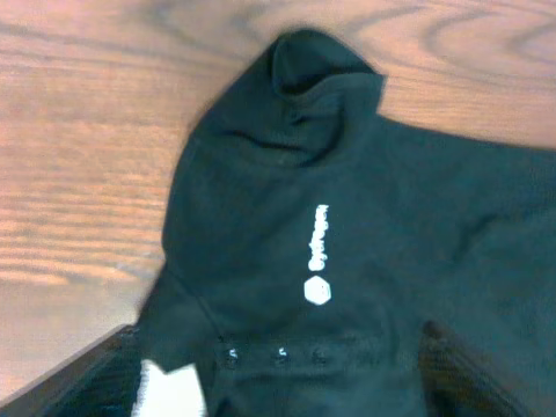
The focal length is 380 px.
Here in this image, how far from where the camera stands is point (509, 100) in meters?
0.417

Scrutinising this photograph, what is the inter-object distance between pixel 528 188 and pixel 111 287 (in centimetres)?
43.5

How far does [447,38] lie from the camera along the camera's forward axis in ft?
1.356

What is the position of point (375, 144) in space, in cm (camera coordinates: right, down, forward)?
(9.9, -6.5, 38.4)

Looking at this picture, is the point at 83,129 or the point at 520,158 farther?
the point at 520,158

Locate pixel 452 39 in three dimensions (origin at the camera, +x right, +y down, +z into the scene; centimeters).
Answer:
(19.2, -18.6, 41.4)

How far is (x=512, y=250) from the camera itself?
39.6 centimetres

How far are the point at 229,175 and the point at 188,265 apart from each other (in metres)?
0.092

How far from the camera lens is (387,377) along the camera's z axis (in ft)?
1.172

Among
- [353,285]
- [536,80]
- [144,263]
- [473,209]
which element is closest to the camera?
[144,263]

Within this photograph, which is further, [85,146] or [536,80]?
[536,80]

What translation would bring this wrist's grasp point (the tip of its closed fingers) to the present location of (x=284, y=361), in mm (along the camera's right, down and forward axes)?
(8, 106, 247)

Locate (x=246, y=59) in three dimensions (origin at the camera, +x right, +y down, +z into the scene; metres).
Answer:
(-0.032, -0.148, 0.373)

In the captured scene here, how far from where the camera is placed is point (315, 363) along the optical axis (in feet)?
1.139

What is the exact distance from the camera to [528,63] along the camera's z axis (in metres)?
0.427

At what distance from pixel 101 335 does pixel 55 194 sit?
0.131m

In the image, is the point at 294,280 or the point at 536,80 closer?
the point at 294,280

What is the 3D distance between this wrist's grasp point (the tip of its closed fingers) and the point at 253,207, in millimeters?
263

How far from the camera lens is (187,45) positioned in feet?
1.195

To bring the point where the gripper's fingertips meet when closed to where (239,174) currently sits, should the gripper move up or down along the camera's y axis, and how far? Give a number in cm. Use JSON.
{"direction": "up", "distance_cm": 6.6}

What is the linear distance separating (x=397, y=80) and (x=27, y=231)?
38.5 centimetres

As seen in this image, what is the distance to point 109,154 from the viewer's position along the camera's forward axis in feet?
1.115

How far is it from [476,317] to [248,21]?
0.378 metres

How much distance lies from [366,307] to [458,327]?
99mm

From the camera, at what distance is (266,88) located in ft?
1.213

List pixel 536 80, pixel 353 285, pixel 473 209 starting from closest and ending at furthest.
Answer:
pixel 353 285 < pixel 473 209 < pixel 536 80

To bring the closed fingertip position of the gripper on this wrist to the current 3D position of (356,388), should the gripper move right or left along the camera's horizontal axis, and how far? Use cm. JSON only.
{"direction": "right", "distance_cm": 7.5}
